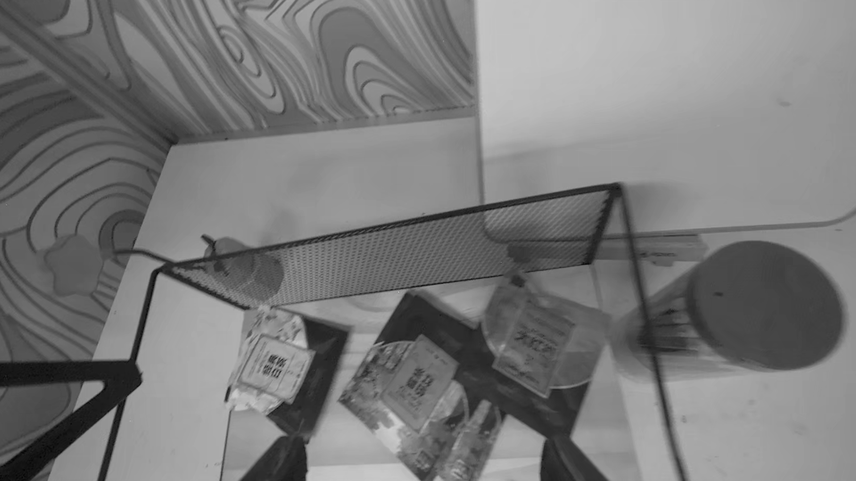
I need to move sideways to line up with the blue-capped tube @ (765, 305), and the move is 179 mm right.
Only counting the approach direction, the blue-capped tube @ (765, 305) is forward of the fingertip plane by 97 mm.
